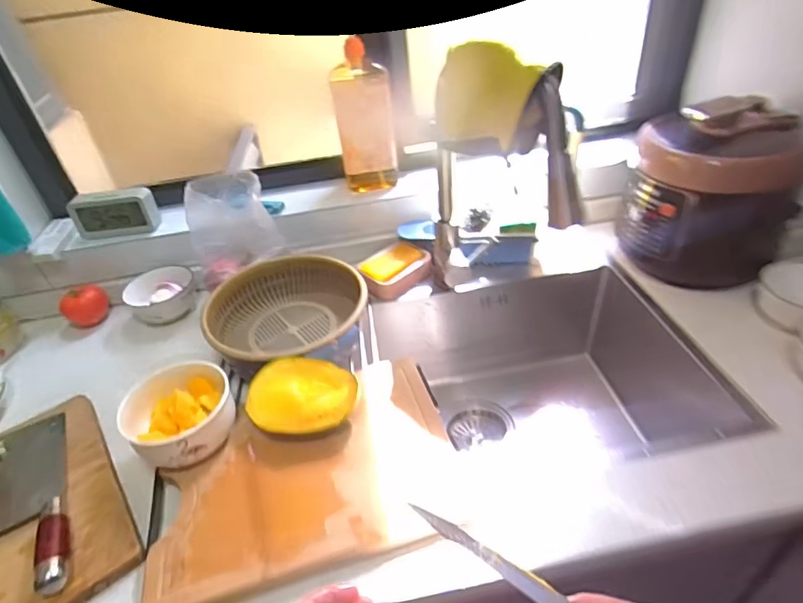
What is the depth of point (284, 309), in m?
0.698
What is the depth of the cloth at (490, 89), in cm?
60.6
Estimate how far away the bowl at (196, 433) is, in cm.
60.2
